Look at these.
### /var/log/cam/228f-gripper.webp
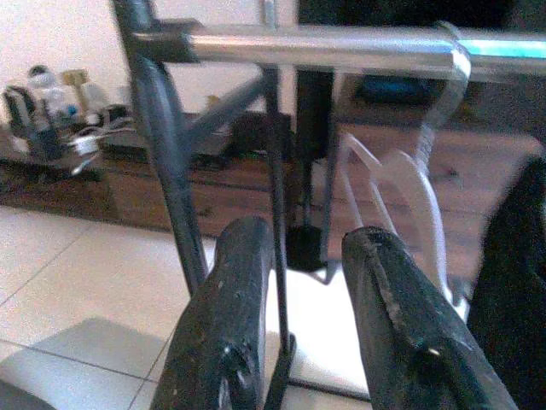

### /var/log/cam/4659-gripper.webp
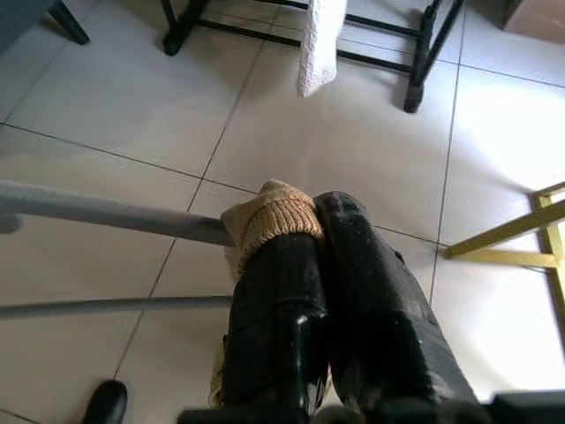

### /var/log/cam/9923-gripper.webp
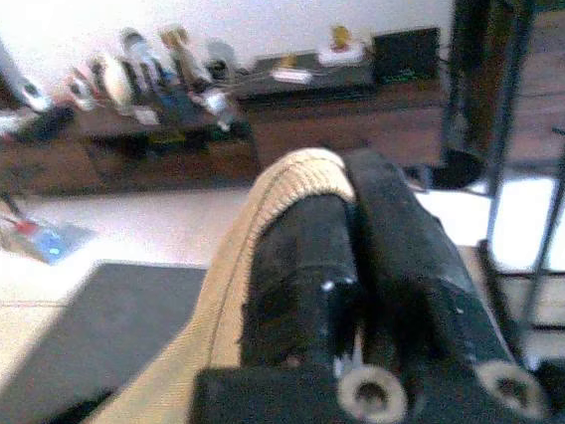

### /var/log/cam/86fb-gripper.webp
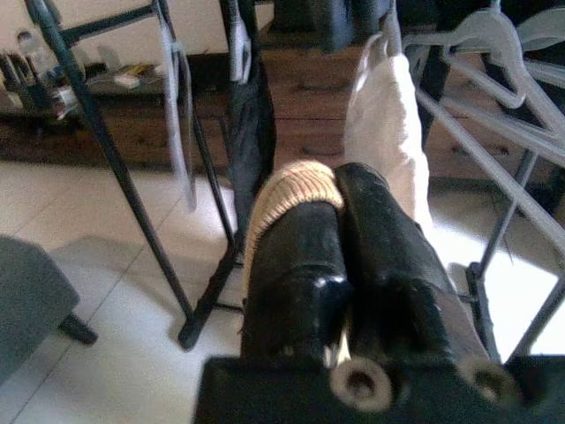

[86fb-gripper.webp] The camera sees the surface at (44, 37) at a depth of 48.5 cm.
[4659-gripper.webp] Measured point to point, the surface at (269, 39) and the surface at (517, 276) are 85.9 cm apart.
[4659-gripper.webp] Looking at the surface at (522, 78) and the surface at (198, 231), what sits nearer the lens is the surface at (198, 231).
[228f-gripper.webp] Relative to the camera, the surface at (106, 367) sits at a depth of 85.4 cm.
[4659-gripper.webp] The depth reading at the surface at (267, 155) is 84.5 cm.
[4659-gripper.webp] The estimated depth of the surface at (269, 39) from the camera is 99.0 cm.
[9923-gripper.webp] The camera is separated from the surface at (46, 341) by 61.9 cm.
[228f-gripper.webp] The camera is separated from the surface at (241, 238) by 8.6 cm.
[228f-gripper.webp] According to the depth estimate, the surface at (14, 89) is 109.8 cm from the camera.
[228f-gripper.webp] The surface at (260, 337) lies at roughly 6.5 cm from the camera.
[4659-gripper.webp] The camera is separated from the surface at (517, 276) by 75.1 cm.
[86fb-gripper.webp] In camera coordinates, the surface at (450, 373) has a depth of 5.7 cm.
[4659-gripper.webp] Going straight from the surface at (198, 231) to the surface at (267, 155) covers 75.7 cm.
